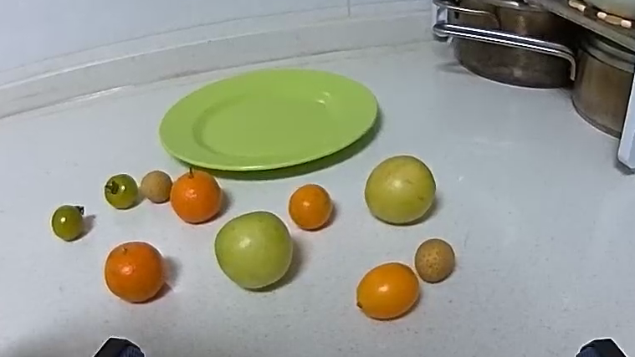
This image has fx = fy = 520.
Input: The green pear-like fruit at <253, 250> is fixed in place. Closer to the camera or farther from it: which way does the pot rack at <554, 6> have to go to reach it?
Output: Closer.
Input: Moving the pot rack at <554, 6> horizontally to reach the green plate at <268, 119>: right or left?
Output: Left.
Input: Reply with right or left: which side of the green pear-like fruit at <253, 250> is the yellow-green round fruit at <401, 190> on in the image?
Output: Right.
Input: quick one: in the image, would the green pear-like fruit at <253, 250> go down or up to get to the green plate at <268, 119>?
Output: Up.
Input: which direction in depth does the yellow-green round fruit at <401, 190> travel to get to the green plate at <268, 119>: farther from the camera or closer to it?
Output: Farther.
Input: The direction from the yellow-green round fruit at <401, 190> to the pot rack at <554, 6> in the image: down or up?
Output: Up.
